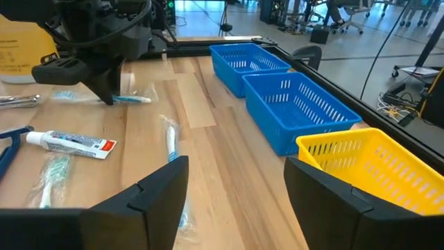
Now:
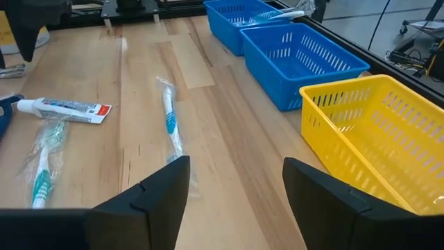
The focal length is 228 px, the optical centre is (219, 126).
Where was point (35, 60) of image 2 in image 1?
[47, 91]
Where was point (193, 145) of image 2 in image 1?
[192, 186]
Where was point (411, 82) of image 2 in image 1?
[401, 134]
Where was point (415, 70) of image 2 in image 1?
[408, 112]
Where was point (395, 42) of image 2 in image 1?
[388, 84]
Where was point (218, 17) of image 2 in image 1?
[222, 61]
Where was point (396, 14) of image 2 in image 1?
[388, 59]
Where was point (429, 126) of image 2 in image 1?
[418, 180]
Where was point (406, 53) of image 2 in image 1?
[398, 96]
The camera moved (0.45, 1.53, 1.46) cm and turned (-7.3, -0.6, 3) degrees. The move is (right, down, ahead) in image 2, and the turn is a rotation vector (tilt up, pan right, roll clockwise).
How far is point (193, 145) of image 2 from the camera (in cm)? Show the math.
In image 1: (192, 186)
Lens distortion: small
Corrected for the turn = (192, 186) rotated by (7.3, 0.6, -3) degrees = (197, 157)
Shift in y = 157 - 145 = 12 px
Pixels from centre = 157 - 126 = 31 px
Depth = (focal length · move down - pixels from centre · move ahead) / shift = (228 · 1.53 - 31 · 1.46) / 12 = (348.84 - 45.26) / 12 = 303.58 / 12 = 25.3 cm
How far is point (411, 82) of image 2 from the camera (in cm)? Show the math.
In image 1: (401, 134)
Lens distortion: small
Corrected for the turn = (401, 134) rotated by (7.3, 0.6, -3) degrees = (406, 95)
Shift in y = 95 - 82 = 13 px
Pixels from centre = 95 - 126 = -31 px
Depth = (focal length · move down - pixels from centre · move ahead) / shift = (228 · 1.53 - (-31) · 1.46) / 13 = (348.84 - (-45.26)) / 13 = 394.1 / 13 = 30.3 cm
